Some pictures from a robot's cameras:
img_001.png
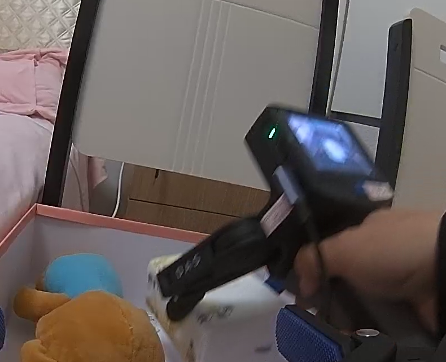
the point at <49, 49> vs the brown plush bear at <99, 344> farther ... point at <49, 49>
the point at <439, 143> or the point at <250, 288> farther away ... point at <439, 143>
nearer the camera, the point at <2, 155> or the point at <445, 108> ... point at <2, 155>
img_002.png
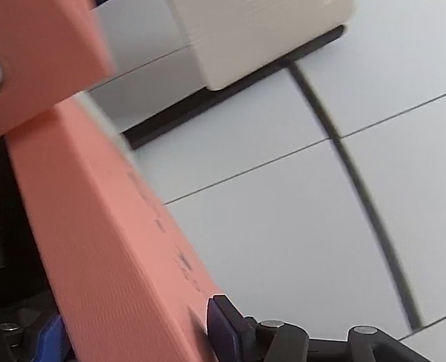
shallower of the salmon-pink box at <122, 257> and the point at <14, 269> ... salmon-pink box at <122, 257>
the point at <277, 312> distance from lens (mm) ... 621
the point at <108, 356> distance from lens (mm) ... 115
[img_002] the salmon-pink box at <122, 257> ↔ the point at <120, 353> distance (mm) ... 33
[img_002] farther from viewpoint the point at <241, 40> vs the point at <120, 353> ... point at <241, 40>
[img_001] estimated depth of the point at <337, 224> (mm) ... 230
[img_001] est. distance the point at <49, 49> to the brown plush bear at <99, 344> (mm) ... 1052
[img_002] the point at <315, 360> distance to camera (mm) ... 97
